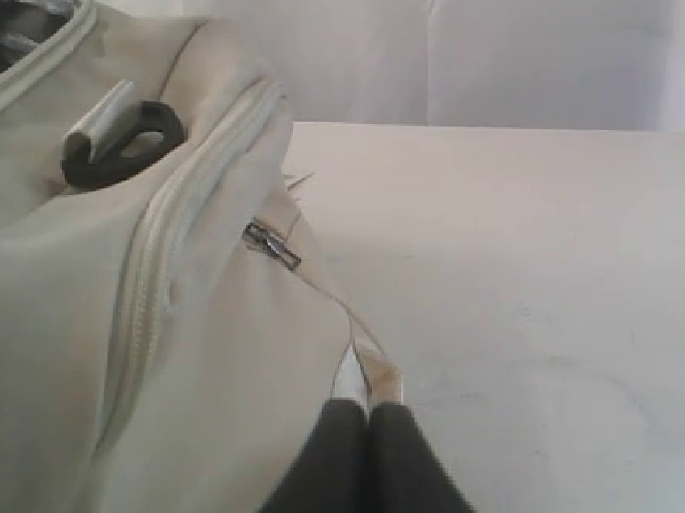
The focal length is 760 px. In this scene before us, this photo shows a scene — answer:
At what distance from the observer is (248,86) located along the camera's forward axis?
288 millimetres

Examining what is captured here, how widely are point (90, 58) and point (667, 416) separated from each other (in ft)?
1.029

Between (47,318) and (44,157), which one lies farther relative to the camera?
(44,157)

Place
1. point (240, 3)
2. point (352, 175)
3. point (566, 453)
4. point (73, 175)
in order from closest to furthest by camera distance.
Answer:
point (73, 175)
point (566, 453)
point (352, 175)
point (240, 3)

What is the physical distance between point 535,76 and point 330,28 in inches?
8.47

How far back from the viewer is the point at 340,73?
806mm

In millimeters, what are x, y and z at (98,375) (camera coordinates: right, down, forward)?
(-55, 27, 176)

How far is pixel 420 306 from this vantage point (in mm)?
467

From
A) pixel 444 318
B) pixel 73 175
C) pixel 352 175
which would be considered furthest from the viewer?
pixel 352 175

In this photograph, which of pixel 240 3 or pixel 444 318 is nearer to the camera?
pixel 444 318

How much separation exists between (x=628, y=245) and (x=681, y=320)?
0.287 feet

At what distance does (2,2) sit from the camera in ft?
1.235

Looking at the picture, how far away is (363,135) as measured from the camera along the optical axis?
2.297 feet

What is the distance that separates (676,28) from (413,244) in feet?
1.306

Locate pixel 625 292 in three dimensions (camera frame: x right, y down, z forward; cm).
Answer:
(17.8, 2.2, 47.6)

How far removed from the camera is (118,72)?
295mm

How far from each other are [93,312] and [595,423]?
0.918 ft

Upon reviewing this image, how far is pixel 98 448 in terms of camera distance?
0.596 ft

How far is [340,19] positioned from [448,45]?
114 mm

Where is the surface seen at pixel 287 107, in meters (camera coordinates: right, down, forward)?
(-0.021, -0.058, 0.298)

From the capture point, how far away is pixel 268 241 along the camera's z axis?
398 millimetres

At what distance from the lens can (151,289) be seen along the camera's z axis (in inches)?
7.39

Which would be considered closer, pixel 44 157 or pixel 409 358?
pixel 44 157
